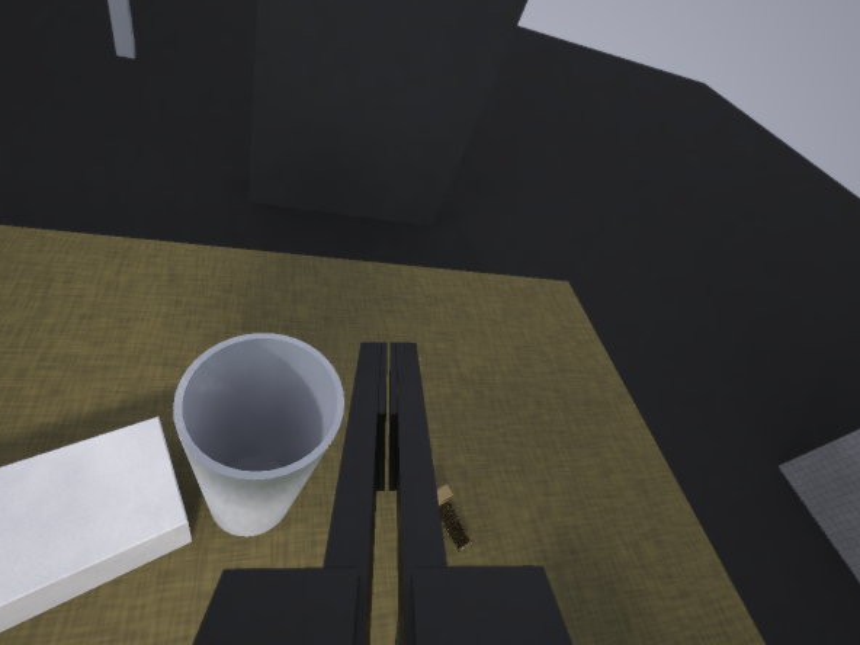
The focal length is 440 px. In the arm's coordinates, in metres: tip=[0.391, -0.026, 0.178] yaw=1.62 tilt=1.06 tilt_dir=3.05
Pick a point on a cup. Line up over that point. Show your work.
Cup: at (256, 426)
Going straight down, the gripper lands at: (306, 545)
Gap right in the image ≈ -0.039 m
Gap up in the image ≈ 0.049 m
Image right, in the arm's axes = (cos(yaw), sin(yaw)) = (cos(1.62), sin(1.62)) = (-0.049, 0.999)
Image up, in the arm's axes = (-sin(yaw), cos(yaw)) = (-0.999, -0.049)
Move = gap right × image right + gap up × image up = -0.039 × (-0.049, 0.999) + 0.049 × (-0.999, -0.049) = (-0.047, -0.041) m
New position = tip + move = (0.391, -0.026) + (-0.047, -0.041) = (0.344, -0.067) m
Length of the move = √((-0.047)² + (-0.041)²) = 0.062 m
Lined up before moving (within 0.02 m)? 0.062 ≥ 0.02, so no
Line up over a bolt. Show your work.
Bolt: at (449, 519)
Going straight down, the gripper lands at: (306, 545)
Gap right in the image ≈ 0.083 m
Gap up in the image ≈ 0.015 m
Image right, in the arm's axes = (cos(yaw), sin(yaw)) = (cos(1.62), sin(1.62)) = (-0.049, 0.999)
Image up, in the arm's axes = (-sin(yaw), cos(yaw)) = (-0.999, -0.049)
Move = gap right × image right + gap up × image up = 0.083 × (-0.049, 0.999) + 0.015 × (-0.999, -0.049) = (-0.019, 0.082) m
New position = tip + move = (0.391, -0.026) + (-0.019, 0.082) = (0.372, 0.056) m
Length of the move = √((-0.019)² + 0.082²) = 0.084 m
Lined up before moving (within 0.02 m)? 0.084 ≥ 0.02, so no
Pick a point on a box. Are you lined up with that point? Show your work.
Box: at (55, 529)
Going straight down, the gripper lands at: (306, 545)
Gap right in the image ≈ -0.113 m
Gap up in the image ≈ -0.009 m (as if seen from straight overhead; perspective puts the point's pixel above the landing spot)
Image right, in the arm's axes = (cos(yaw), sin(yaw)) = (cos(1.62), sin(1.62)) = (-0.049, 0.999)
Image up, in the arm's axes = (-sin(yaw), cos(yaw)) = (-0.999, -0.049)
Move = gap right × image right + gap up × image up = -0.113 × (-0.049, 0.999) + (-0.009) × (-0.999, -0.049) = (0.015, -0.112) m
New position = tip + move = (0.391, -0.026) + (0.015, -0.112) = (0.406, -0.138) m
Length of the move = √(0.015² + (-0.112)²) = 0.113 m
Lined up (within 0.02 m)? 0.113 ≥ 0.02, so no
